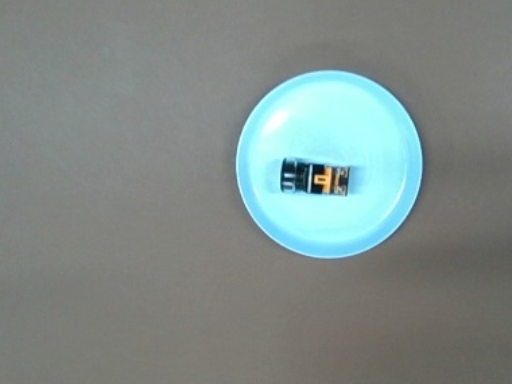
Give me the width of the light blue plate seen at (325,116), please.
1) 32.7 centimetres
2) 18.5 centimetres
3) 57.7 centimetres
2
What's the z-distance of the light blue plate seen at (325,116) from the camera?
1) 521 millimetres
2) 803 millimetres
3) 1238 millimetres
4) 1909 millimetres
1
